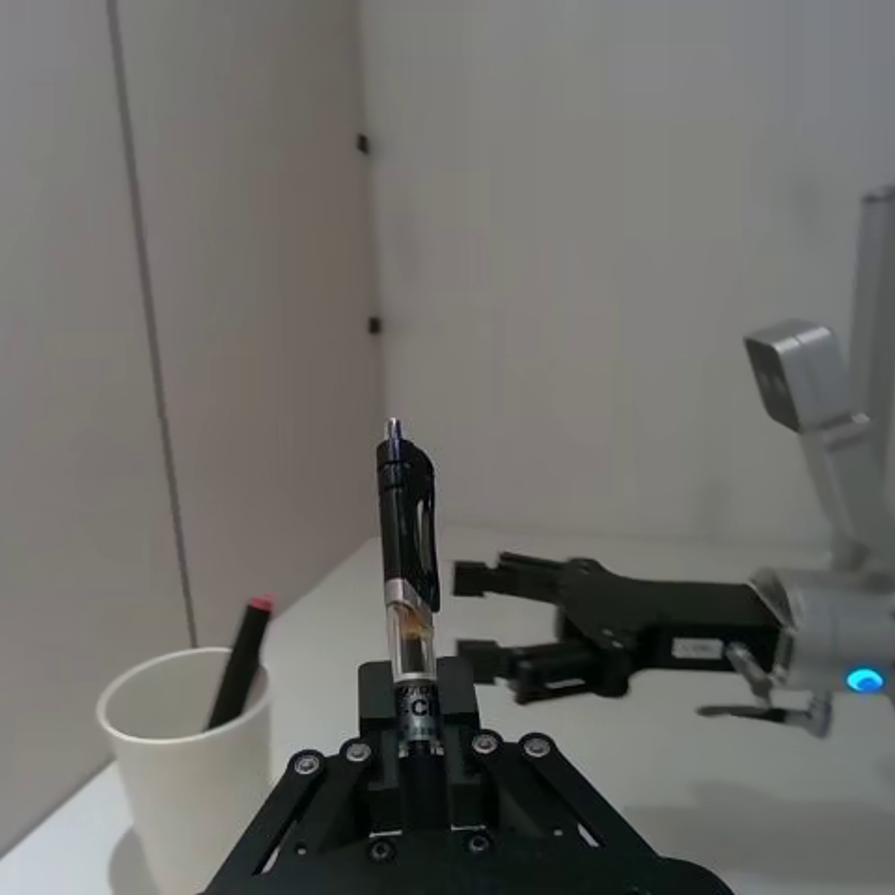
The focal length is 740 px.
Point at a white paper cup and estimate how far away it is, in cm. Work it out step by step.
Position in the image: (189, 756)
Endpoints: (126, 792), (270, 744)
Span in the image = √((270 − 126)² + (792 − 744)²) = 152 px
Actual span ≈ 6.9 cm
Distance = focal length × actual span ÷ span in the image = 740 × 6.9 ÷ 152 = 33.6 cm
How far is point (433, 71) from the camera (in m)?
0.787
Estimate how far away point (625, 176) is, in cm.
75.1
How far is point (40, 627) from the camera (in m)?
0.433
